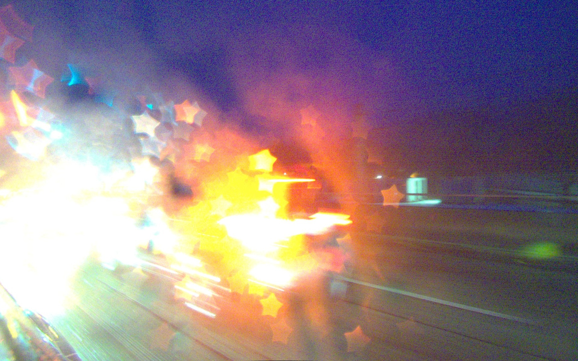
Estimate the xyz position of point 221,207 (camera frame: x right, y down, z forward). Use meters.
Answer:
(-0.98, 0.42, 4.64)

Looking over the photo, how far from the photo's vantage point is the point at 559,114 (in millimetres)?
28977

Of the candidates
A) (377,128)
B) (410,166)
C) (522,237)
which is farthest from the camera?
(410,166)

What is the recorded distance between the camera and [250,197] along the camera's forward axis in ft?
10.1

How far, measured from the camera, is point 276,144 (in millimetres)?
66634

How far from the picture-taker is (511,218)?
19.7ft

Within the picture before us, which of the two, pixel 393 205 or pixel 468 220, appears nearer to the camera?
pixel 468 220

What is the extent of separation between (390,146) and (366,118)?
116ft

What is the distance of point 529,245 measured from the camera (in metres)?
5.79

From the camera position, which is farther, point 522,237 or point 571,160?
point 571,160

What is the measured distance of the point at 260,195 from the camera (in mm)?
3069

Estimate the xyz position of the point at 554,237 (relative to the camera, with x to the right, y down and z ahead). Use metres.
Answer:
(4.99, 1.05, 5.56)

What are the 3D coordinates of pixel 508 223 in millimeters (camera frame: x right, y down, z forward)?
(4521, 857, 6063)

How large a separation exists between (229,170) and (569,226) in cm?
621

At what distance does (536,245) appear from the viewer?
225 inches

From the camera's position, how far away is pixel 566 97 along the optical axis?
2904 centimetres

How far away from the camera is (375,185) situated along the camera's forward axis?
3846 centimetres

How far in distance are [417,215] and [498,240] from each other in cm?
165

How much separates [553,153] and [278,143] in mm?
46966

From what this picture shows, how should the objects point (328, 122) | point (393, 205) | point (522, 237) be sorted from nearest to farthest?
point (522, 237) → point (393, 205) → point (328, 122)

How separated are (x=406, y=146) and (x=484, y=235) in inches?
1685

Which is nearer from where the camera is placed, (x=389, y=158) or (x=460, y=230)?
(x=460, y=230)

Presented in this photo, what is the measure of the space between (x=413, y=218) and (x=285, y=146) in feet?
198
